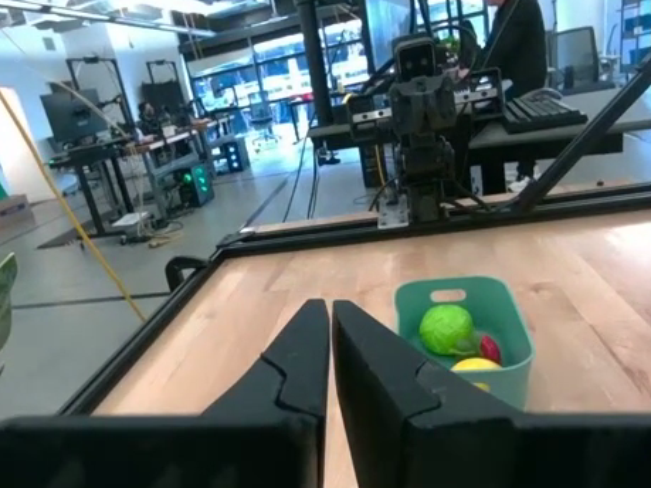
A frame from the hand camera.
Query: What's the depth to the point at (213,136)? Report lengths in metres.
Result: 5.10
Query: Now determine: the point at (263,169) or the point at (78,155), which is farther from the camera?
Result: point at (263,169)
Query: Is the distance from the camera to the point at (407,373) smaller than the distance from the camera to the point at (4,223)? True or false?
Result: true
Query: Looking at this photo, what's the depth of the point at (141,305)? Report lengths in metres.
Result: 2.62
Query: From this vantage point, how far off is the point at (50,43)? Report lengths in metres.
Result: 4.54
